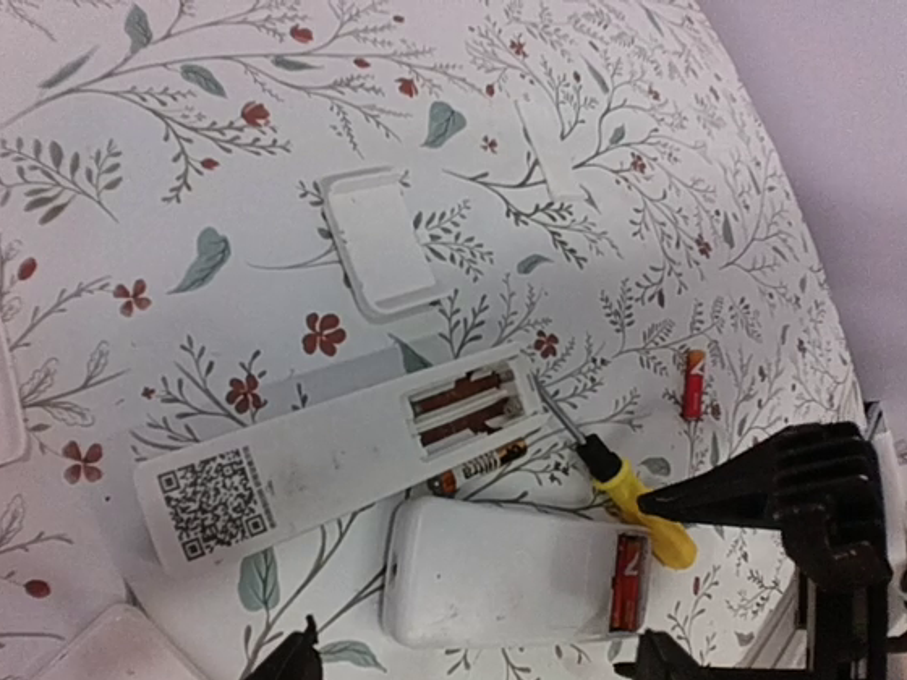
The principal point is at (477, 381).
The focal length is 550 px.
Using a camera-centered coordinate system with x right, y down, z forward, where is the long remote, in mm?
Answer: (-55, 26, 154)
